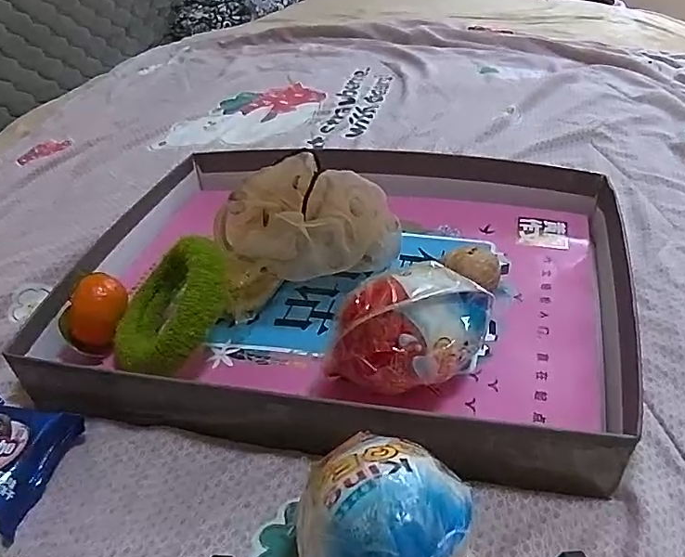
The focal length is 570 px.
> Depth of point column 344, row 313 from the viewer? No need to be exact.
23 cm.
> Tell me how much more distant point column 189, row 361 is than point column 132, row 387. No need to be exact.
4 cm.
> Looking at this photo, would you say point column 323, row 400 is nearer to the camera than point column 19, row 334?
Yes.
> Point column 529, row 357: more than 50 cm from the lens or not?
No.
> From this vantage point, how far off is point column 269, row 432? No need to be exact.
22 cm.
